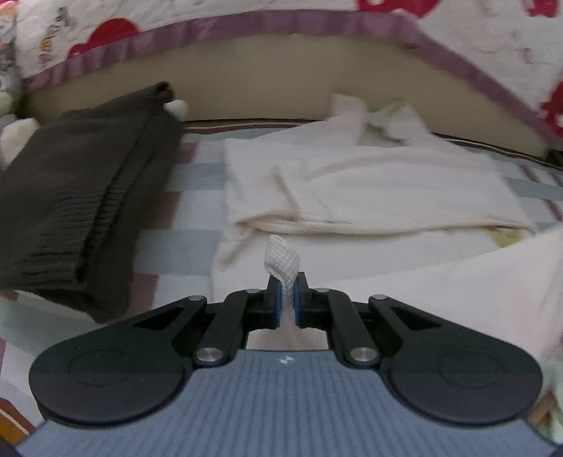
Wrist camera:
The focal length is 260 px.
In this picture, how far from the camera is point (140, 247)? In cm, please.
The depth is 30.9 centimetres.
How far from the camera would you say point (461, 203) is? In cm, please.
It's roughly 36.3 centimetres from the lens.
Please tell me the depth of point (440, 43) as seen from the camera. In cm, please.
Its depth is about 33.3 centimetres.
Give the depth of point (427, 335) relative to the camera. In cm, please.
It's 6.5 centimetres away.
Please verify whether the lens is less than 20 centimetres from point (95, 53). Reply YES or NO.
NO.
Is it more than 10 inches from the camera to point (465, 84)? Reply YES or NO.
YES.
